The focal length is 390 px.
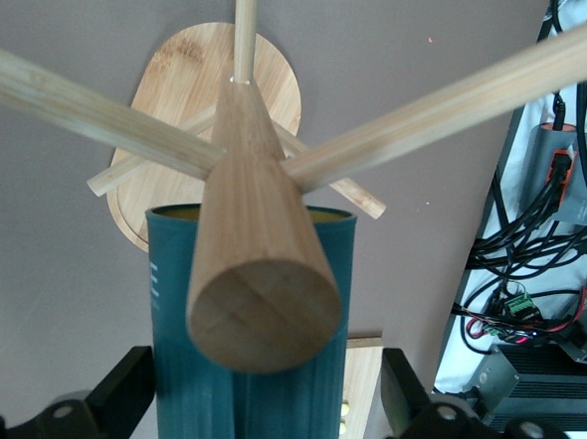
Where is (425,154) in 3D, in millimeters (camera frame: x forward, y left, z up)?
(371, -127, 63)

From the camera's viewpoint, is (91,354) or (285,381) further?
(91,354)

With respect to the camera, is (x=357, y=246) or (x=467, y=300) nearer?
(x=357, y=246)

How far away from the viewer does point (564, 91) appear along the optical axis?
0.366 m

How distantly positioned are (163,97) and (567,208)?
0.395m

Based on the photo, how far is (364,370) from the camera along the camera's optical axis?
485mm

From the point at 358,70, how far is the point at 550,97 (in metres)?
0.199

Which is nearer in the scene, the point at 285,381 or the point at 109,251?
the point at 285,381

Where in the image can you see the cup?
(249, 379)

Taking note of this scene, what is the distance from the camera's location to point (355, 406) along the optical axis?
0.516m

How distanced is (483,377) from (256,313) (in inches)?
23.66

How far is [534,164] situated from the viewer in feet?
1.292

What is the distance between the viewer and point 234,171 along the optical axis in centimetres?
8.6

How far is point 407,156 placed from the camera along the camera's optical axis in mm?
370

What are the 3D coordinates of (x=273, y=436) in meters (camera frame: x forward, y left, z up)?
(0.105, 0.006, -0.060)

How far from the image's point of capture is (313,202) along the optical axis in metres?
0.380

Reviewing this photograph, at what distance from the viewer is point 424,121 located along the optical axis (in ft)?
0.259
